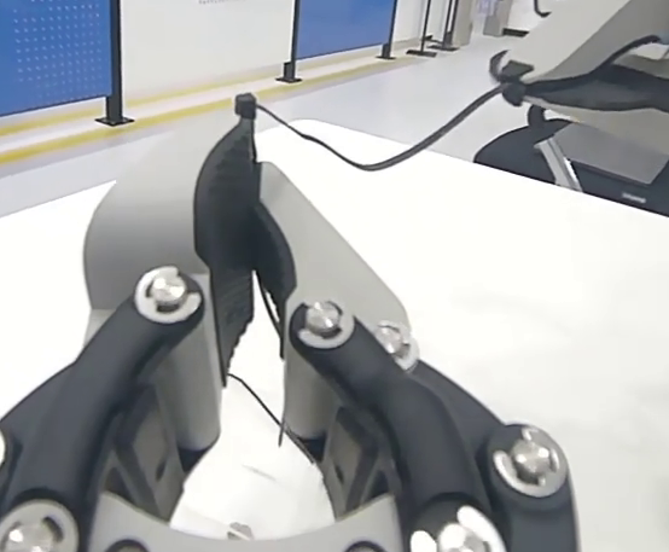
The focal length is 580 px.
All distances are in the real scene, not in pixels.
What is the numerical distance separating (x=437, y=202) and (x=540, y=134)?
64.8 centimetres

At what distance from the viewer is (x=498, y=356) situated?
41.2cm

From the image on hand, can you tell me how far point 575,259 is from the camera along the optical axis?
54.7 centimetres

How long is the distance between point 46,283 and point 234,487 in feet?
0.723

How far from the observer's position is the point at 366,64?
13.701ft

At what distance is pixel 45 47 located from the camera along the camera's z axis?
2.054 metres

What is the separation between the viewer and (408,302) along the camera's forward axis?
1.492 ft

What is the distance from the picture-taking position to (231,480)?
293mm

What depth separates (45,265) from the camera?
0.425m

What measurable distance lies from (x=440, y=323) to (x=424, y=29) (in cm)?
487.6

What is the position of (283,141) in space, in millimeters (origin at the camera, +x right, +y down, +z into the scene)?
(-64, -176, 747)

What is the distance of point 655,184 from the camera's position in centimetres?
111.4

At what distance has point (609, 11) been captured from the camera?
0.181 m

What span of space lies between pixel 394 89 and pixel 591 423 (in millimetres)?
3439

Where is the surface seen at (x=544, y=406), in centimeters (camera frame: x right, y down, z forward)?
(12.1, 7.4, 37.8)

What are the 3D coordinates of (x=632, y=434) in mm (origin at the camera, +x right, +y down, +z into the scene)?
(166, 87, 367)
